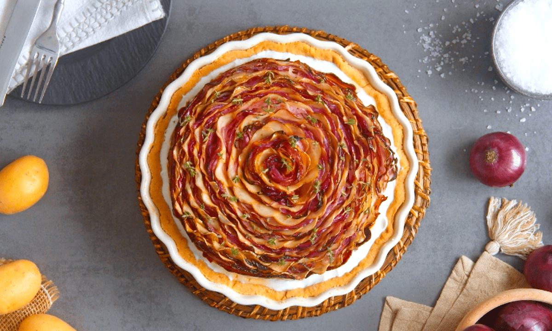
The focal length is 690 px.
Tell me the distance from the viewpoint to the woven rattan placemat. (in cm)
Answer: 71.5 centimeters
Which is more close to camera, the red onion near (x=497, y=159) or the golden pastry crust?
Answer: The golden pastry crust
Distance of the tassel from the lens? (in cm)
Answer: 79.5 centimeters
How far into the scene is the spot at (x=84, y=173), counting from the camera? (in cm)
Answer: 80.1 centimeters
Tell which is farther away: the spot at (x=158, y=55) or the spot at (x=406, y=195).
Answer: The spot at (x=158, y=55)
